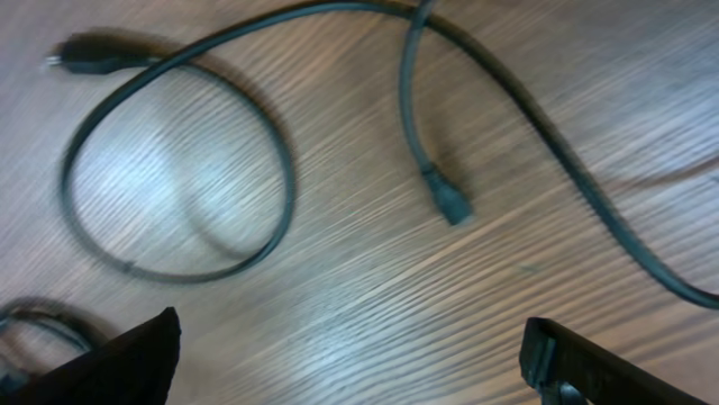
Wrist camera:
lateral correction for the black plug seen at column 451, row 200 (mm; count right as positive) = +52
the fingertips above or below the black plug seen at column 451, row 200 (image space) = below
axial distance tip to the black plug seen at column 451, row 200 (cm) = 11.3
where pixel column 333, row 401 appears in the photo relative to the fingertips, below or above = below
